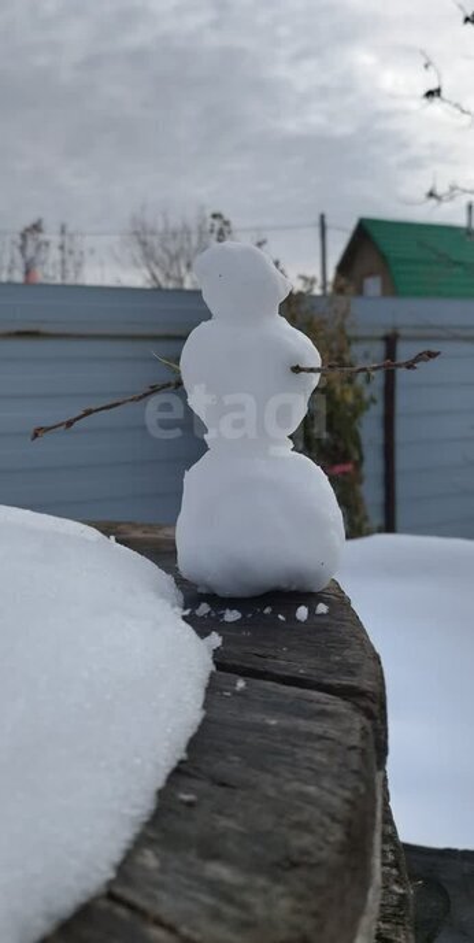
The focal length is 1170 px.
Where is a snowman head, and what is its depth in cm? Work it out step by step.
Position in the image: (240, 281)
Edges: (196, 261), (281, 300)
Size in pixels = √((281 - 196)² + (300 - 261)²) = 94 px
True size ≈ 5.1 cm
Distance = focal length × true size / size in pixels = 1170 × 5.1 / 94 = 63.5 cm
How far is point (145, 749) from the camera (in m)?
0.47
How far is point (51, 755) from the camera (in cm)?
45.8
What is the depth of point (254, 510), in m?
0.63
